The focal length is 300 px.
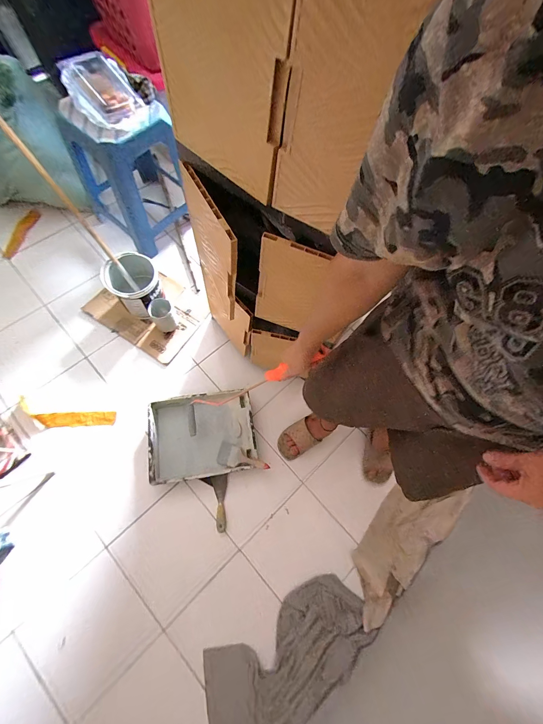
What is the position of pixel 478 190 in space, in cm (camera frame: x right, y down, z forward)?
(11.6, -9.6, 16.8)

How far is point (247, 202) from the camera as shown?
679 millimetres

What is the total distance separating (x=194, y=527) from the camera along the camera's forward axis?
101.5 cm

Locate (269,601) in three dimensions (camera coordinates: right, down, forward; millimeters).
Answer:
(-6, 739, 923)

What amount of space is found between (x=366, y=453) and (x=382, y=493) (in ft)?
0.46

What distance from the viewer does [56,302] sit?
1210 millimetres

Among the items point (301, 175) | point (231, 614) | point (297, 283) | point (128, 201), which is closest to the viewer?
point (301, 175)

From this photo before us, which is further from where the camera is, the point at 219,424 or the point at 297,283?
the point at 219,424

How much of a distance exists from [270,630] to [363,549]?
0.37 m

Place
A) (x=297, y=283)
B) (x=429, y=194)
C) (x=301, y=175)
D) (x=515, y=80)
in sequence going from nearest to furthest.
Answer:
(x=515, y=80)
(x=429, y=194)
(x=301, y=175)
(x=297, y=283)

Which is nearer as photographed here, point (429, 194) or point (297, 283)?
point (429, 194)

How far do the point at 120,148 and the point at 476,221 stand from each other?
121.5 cm

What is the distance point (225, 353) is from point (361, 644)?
1017 millimetres

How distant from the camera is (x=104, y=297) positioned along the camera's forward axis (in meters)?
1.21

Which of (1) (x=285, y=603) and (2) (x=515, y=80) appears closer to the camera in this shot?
(2) (x=515, y=80)

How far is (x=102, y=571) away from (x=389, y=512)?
3.073 ft

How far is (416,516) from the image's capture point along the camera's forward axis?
0.99 m

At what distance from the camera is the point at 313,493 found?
1.04 metres

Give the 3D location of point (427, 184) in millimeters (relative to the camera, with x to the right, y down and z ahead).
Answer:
(93, -106, 178)

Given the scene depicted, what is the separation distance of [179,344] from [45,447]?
57.1 centimetres

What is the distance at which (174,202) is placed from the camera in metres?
1.38

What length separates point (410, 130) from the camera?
0.18 meters

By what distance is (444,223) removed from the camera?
0.611 ft
